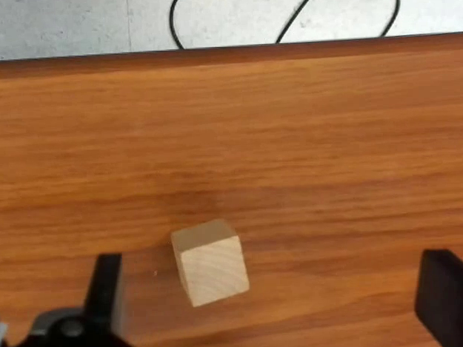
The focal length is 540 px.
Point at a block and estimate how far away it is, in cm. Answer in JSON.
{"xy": [206, 244], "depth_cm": 21.3}
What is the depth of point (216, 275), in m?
0.216
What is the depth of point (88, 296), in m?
0.130
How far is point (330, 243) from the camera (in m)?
0.293
